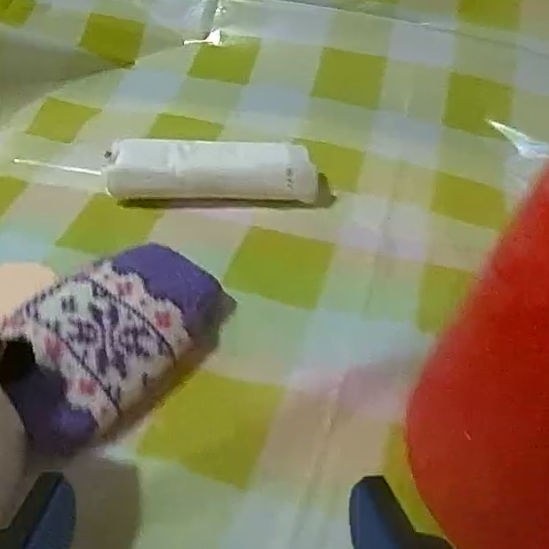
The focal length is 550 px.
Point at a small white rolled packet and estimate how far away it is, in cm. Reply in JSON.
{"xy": [213, 171], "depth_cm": 33.4}
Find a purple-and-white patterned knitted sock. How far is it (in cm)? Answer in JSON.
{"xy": [108, 346], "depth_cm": 25.4}
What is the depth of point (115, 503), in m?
0.234
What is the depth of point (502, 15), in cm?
36.4
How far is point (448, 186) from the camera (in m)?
0.358
